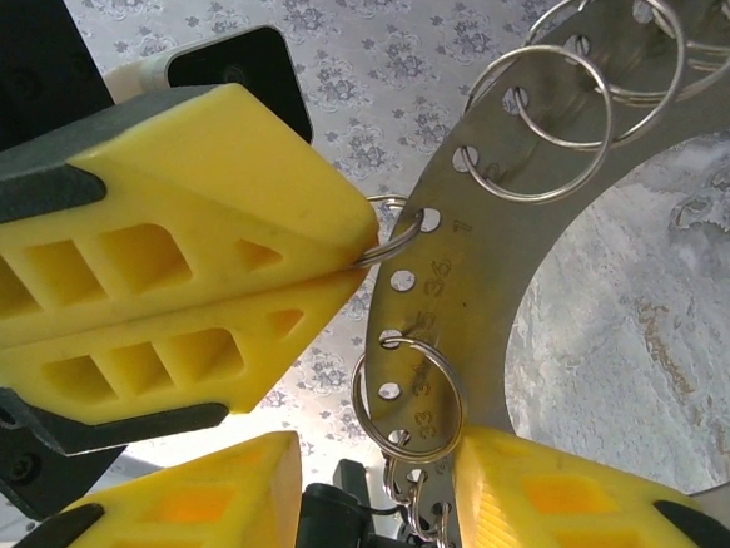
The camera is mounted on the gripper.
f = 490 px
- range to the spot at pixel 476,442: 3.2 inches.
- deeper of the spot at pixel 58,410 and the spot at pixel 200,527: The spot at pixel 58,410.
- closer one (the spot at pixel 333,339, the spot at pixel 38,241): The spot at pixel 38,241.
- measured distance the spot at pixel 333,339 to the spot at pixel 129,167: 23.6 inches.
- distance between the spot at pixel 200,527 and the spot at pixel 58,410: 1.6 inches.
